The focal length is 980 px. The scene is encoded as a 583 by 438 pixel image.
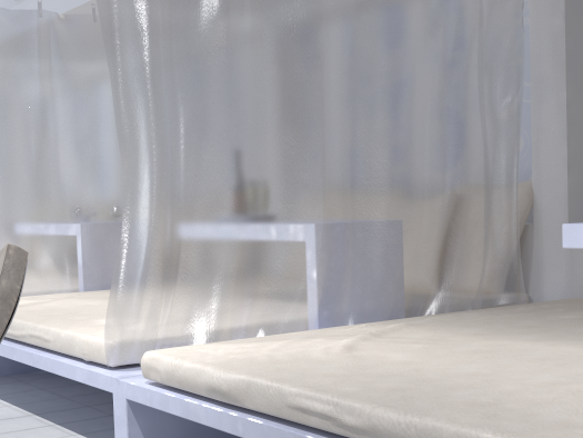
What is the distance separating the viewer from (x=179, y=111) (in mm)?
3220

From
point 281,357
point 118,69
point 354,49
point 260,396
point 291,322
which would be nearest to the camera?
point 260,396

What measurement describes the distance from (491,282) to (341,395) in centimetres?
202

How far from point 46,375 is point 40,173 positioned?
104 cm

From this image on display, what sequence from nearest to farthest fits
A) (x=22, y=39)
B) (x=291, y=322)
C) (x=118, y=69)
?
(x=118, y=69) < (x=291, y=322) < (x=22, y=39)

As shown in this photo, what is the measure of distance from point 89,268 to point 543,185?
2475 mm

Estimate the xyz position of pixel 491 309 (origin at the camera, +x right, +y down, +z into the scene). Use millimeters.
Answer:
(758, 343, 3688)

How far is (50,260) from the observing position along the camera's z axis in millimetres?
5244

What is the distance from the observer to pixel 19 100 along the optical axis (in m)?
5.18

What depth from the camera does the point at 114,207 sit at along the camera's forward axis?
545 centimetres

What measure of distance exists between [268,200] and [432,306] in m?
0.87

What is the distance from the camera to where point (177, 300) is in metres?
3.21

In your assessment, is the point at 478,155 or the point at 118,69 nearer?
the point at 118,69

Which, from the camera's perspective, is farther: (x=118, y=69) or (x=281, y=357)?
(x=118, y=69)

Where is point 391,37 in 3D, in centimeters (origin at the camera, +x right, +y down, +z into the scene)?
(37, -67, 368)

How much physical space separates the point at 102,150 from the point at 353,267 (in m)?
2.22

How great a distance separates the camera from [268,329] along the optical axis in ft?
11.1

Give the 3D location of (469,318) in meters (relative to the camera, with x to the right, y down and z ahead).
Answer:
(0.62, 0.35, 3.40)

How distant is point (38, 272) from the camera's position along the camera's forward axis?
5235mm

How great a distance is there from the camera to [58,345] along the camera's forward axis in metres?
3.57

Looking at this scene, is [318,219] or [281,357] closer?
[281,357]

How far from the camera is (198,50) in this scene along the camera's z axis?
3.24 meters

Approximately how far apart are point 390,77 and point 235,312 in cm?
108
